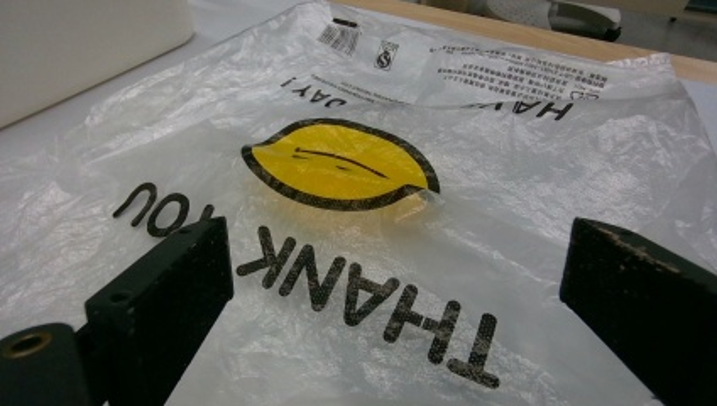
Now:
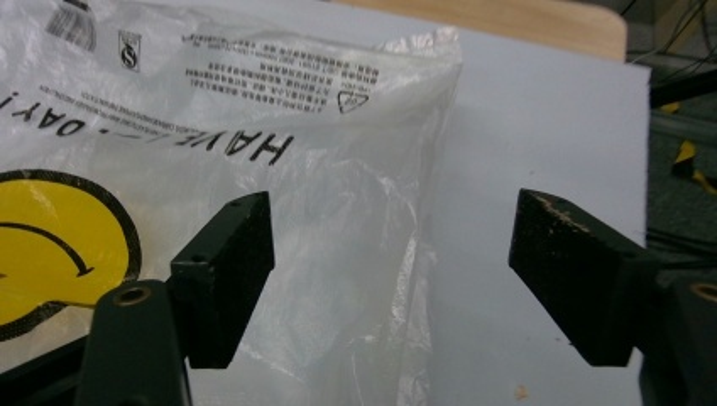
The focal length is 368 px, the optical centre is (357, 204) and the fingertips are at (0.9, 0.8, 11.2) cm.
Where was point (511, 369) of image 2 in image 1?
out of view
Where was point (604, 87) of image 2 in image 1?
out of view
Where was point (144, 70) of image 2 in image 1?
[396, 69]
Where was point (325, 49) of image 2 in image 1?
[562, 61]
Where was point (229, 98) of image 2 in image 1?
[476, 90]
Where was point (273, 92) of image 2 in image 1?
[515, 87]
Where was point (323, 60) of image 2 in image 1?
[561, 67]
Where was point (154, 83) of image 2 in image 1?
[405, 78]
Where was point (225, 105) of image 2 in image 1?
[473, 94]
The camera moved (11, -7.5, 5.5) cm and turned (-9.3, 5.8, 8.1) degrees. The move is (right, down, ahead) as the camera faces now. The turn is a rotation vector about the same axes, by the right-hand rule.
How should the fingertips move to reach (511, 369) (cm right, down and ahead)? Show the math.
Same point in image 1: out of view, so can't triangulate
Depth by eye ≈ 13.7 cm
Right of the camera = (x - centre x) * depth / focal length = (511 - 357) * 13.7 / 368 = 5.7 cm
Down from the camera = (y - centre y) * depth / focal length = (369 - 204) * 13.7 / 368 = 6.1 cm
Offset = (right, down, depth) - fingertips = (5.7, 6.1, 13.7) - (0.9, 0.8, 11.2) = (4.8, 5.3, 2.5) cm
Between the fingers? no
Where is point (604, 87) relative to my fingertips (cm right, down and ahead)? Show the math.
Same point in image 1: out of view, so can't triangulate
Depth by eye ≈ 21.4 cm
Right of the camera ≈ 14.6 cm
Down from the camera ≈ -6.9 cm
Offset = (right, down, depth) - fingertips = (14.6, -6.9, 21.4) - (0.9, 0.8, 11.2) = (13.7, -7.7, 10.2) cm
Between the fingers? no
